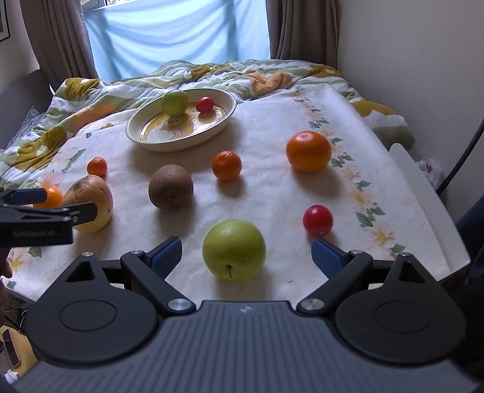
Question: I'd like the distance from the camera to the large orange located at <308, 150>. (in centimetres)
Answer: 25.6 cm.

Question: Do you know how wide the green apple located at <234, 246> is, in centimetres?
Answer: 4.7 cm.

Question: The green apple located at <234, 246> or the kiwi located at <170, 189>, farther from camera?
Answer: The kiwi.

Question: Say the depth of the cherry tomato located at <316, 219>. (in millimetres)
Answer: 207 mm.

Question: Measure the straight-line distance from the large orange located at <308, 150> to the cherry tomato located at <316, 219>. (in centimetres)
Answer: 8.8 cm.

